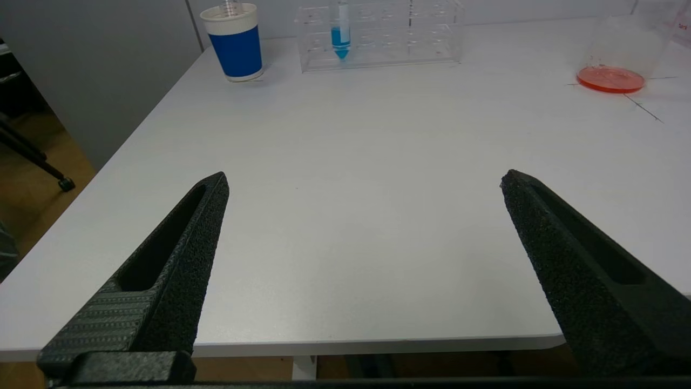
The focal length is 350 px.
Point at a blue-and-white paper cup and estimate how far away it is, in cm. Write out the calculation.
Pixel: (234, 30)
Opposite edges: (213, 45), (259, 40)
Span in pixels = √((259 - 213)² + (45 - 40)²) = 46 px
Physical span ≈ 6.4 cm
Distance from the camera = focal length × physical span / span in pixels = 350 × 6.4 / 46 = 48.7 cm
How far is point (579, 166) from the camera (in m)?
0.318
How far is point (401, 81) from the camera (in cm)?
47.8
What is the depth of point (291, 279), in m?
0.252
